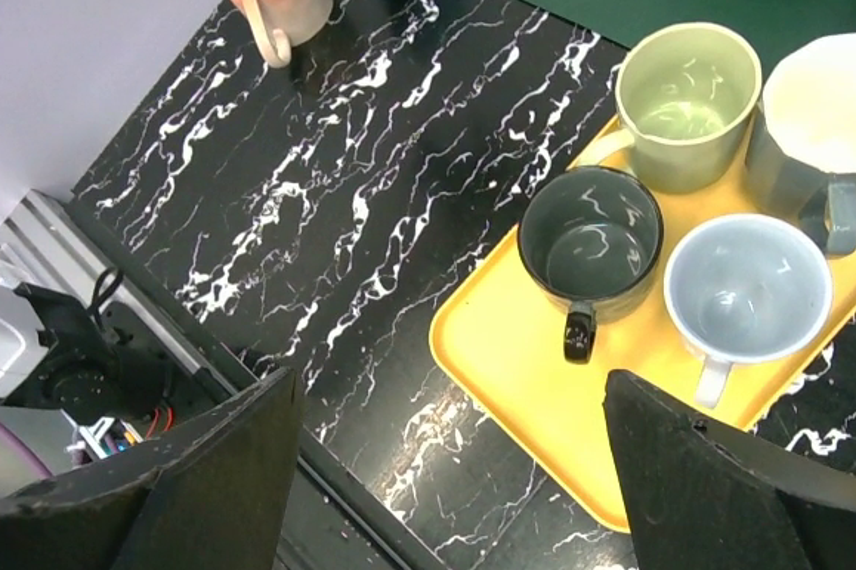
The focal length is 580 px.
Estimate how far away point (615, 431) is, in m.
0.14
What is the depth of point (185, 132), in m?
0.60
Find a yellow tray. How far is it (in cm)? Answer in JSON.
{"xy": [498, 330], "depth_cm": 44.9}
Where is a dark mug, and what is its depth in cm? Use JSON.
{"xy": [590, 235], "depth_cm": 43.8}
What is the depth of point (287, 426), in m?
0.14
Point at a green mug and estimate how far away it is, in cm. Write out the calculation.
Position in the image: (688, 83)
Edges: (617, 79), (742, 135)
Apparent size = sqrt((742 - 617)^2 + (135 - 79)^2) = 137 px
Real size ≈ 8.7 cm
Distance = focal length * real size / apparent size = 580 * 8.7 / 137 = 36.8 cm
